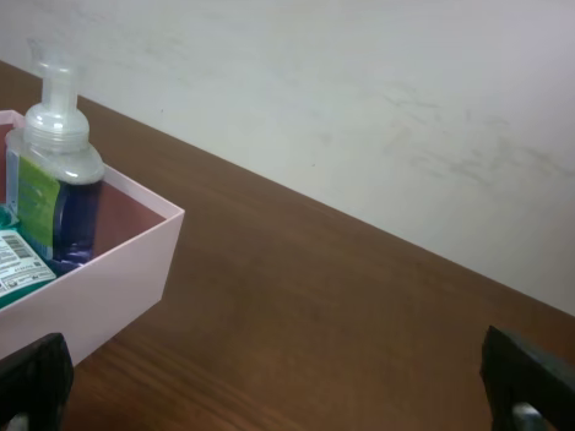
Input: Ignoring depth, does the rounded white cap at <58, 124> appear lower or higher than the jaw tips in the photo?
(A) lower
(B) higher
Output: B
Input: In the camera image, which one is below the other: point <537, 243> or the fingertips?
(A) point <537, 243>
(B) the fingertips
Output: B
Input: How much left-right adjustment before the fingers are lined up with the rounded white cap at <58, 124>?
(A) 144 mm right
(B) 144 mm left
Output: B
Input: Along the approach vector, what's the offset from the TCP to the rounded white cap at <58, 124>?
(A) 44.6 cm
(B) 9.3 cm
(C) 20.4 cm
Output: C
